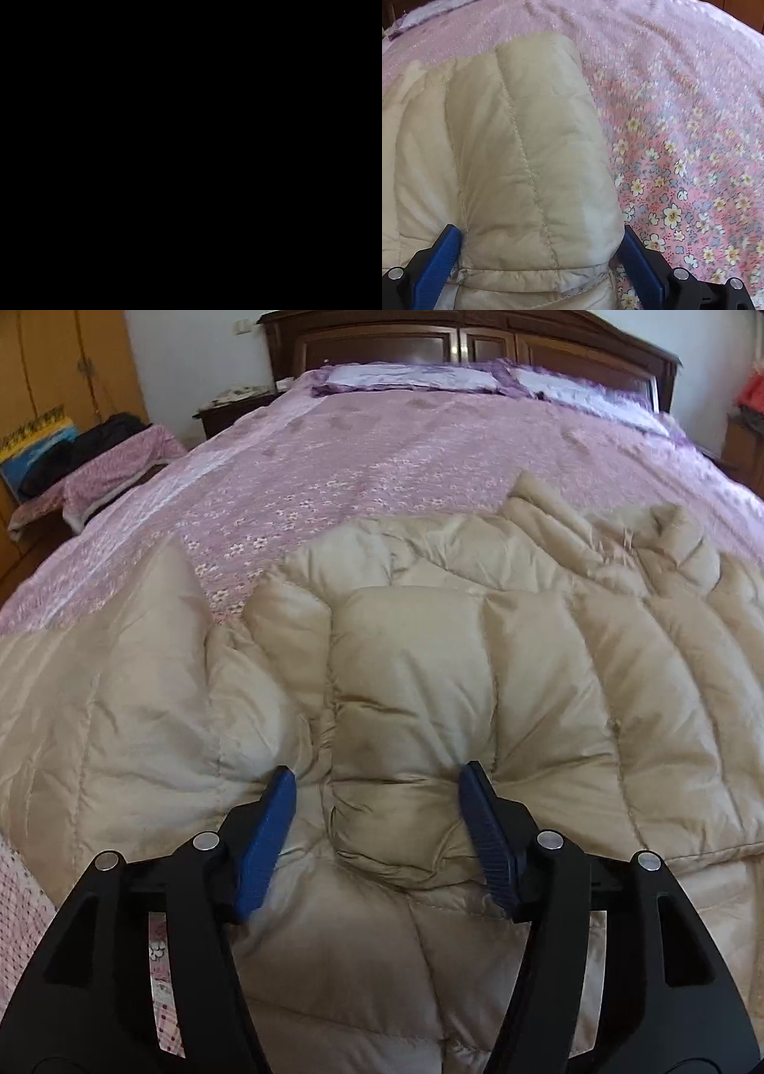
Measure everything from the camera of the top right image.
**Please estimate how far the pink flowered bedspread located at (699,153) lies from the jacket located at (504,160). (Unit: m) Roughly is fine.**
Approximately 0.12 m.

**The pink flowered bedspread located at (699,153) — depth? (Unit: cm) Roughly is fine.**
Approximately 13 cm.

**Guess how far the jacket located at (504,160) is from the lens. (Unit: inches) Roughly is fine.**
Approximately 4 in.

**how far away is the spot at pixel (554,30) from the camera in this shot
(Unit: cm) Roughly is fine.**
Approximately 31 cm.

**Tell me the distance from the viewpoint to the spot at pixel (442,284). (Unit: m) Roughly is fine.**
Approximately 0.06 m.

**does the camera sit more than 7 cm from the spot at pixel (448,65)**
Yes.

